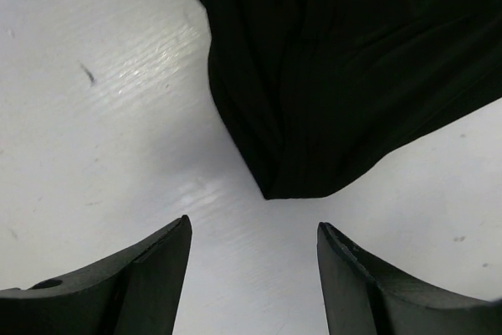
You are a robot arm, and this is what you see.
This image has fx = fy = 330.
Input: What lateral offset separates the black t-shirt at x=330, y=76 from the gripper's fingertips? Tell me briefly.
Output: I'd say 1.7 inches right.
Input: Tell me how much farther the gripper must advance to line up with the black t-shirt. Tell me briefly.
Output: 3.7 inches in the pointing direction.
